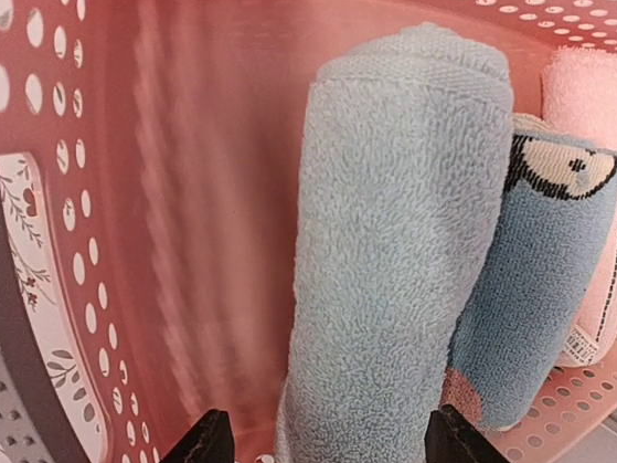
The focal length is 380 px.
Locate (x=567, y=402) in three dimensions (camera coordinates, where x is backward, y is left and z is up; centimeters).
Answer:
(-15.0, -13.5, -9.0)

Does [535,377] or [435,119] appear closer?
[435,119]

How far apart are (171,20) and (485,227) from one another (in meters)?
0.119

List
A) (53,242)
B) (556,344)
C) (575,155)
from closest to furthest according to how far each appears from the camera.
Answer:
(53,242) → (575,155) → (556,344)

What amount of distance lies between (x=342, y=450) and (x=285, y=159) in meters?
0.102

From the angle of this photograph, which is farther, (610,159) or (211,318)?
(211,318)

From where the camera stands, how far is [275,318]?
149 millimetres

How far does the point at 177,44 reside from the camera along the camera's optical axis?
0.367ft

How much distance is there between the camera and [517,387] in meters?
0.127

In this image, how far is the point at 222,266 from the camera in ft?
0.448

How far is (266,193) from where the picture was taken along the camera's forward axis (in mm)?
136

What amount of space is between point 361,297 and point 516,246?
0.190 feet

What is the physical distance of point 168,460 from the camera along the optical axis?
0.067 metres

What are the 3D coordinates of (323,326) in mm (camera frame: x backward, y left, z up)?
(-104, -4, -27)

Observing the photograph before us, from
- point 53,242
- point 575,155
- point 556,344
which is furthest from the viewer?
point 556,344

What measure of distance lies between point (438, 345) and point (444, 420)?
1.04 inches

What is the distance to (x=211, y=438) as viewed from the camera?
77mm

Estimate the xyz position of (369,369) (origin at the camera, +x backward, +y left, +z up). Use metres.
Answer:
(-0.102, -0.017, -0.040)

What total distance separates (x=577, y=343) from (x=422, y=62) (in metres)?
0.159

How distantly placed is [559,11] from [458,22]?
4.6cm

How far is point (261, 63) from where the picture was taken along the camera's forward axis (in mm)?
123

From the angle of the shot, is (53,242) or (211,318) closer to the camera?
(53,242)

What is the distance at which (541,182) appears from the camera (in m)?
0.104
